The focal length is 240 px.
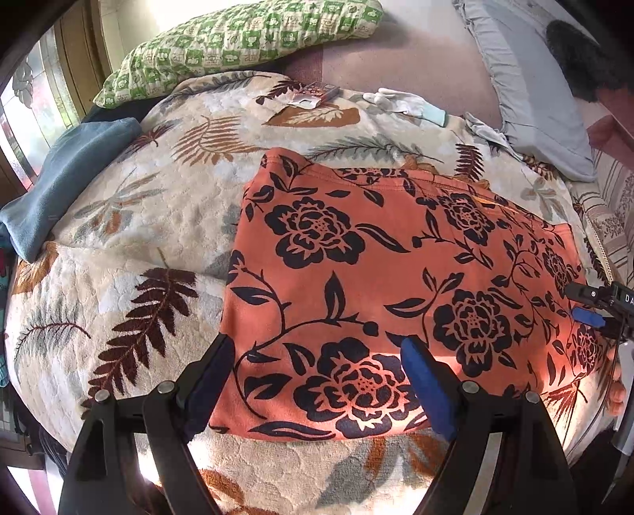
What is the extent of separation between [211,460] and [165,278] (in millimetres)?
155

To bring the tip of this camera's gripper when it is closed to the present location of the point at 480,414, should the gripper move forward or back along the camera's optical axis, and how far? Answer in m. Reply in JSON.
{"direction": "back", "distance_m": 0.077}

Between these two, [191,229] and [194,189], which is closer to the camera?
[191,229]

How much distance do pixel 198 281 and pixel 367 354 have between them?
0.470 feet

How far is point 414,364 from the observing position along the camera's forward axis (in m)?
0.093

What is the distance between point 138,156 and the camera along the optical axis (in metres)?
0.290

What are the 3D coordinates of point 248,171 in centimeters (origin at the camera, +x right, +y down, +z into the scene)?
(-8.3, -12.3, 26.9)

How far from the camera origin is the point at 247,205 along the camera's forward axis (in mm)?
193

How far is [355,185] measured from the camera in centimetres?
23.5

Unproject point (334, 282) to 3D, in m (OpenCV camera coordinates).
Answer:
(0.013, 0.007, 0.169)

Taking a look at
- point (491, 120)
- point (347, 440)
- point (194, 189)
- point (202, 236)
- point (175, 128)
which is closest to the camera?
point (347, 440)

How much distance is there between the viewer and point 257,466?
0.416 feet

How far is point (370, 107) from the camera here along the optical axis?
1.260 feet

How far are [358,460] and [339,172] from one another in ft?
0.865

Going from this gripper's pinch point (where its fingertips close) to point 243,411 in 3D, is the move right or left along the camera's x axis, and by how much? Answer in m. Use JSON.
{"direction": "left", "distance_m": 0.044}

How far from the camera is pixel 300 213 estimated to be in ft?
0.652

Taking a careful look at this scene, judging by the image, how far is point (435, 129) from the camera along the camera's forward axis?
1.221 feet

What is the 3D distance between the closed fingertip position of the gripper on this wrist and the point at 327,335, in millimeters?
26

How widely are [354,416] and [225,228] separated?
19.9 cm

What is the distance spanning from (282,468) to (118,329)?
0.582 ft

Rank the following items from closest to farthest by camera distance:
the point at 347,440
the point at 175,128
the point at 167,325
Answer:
the point at 347,440
the point at 167,325
the point at 175,128

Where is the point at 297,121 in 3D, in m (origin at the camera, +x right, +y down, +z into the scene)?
(-0.031, -0.245, 0.340)

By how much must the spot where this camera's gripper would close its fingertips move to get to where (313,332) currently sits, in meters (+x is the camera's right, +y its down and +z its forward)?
(-0.002, 0.004, 0.023)

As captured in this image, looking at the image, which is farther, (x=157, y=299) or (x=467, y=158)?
(x=467, y=158)

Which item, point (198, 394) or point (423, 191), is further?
point (423, 191)

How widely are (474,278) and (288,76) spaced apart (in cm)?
56.4

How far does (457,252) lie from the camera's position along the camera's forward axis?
199 millimetres
